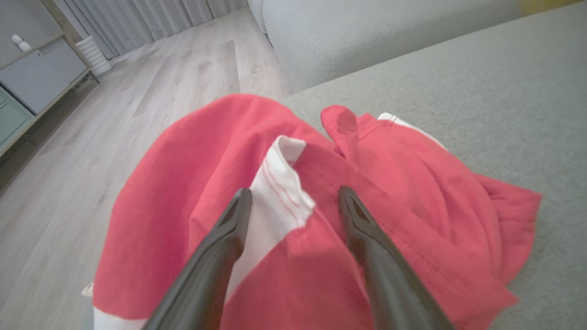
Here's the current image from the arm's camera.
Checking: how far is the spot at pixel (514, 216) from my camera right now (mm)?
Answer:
130 mm.
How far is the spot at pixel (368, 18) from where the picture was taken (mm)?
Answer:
537 mm.
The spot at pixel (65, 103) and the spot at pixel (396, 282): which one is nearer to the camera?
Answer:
The spot at pixel (396, 282).
